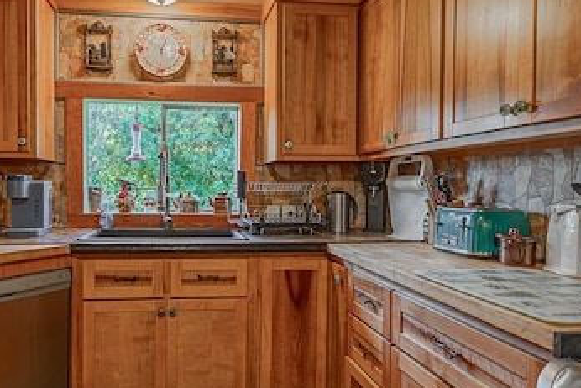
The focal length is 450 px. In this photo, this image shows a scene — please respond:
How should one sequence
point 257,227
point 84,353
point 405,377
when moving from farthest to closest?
point 257,227, point 84,353, point 405,377

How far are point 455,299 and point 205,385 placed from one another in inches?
54.2

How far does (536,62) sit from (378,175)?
55.2 inches

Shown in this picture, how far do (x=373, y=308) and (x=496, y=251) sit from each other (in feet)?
1.64

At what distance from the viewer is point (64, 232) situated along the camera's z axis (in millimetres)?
2332

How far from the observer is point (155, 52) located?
263 centimetres

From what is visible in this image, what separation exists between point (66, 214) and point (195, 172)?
32.6 inches

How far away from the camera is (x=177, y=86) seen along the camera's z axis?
8.69ft

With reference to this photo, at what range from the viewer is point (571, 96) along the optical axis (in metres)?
1.28

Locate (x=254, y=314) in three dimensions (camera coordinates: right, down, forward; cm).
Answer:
(-19, 58, 216)

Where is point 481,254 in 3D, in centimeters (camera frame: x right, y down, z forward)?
(70, 23, 182)

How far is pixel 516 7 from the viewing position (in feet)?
4.84

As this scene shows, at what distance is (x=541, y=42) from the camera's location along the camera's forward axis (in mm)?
1387

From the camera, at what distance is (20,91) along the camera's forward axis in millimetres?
2124

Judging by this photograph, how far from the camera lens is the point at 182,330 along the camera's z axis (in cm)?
208

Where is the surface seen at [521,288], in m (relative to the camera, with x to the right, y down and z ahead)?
(0.61, 0.26, 1.33)

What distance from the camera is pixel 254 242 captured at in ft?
7.05

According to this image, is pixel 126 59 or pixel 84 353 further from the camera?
pixel 126 59

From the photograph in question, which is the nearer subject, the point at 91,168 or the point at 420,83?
the point at 420,83

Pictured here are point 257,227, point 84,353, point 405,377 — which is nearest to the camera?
point 405,377

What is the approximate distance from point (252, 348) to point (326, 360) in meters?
0.37

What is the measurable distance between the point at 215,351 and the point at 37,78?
1675 millimetres

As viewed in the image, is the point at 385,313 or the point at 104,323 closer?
the point at 385,313
